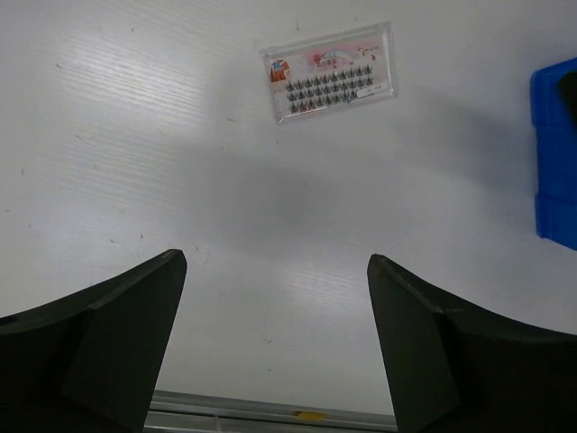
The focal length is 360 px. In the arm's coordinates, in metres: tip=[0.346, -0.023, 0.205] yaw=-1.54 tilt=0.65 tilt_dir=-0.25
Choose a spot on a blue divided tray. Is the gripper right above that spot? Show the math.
Blue divided tray: at (555, 202)
Where the gripper would land: (241, 185)
Gap right in the image ≈ 0.328 m
Gap up in the image ≈ -0.022 m
Image right, in the arm's axes = (cos(yaw), sin(yaw)) = (cos(-1.54), sin(-1.54)) = (0.031, -1.000)
Image up, in the arm's axes = (-sin(yaw), cos(yaw)) = (1.000, 0.031)
Move = gap right × image right + gap up × image up = 0.328 × (0.031, -1.000) + (-0.022) × (1.000, 0.031) = (-0.012, -0.329) m
Target = tip + move = (0.346, -0.023) + (-0.012, -0.329) = (0.334, -0.352) m
Distance to move = √((-0.012)² + (-0.329)²) = 0.329 m
Lined up (within 0.02 m)? 0.329 ≥ 0.02, so no
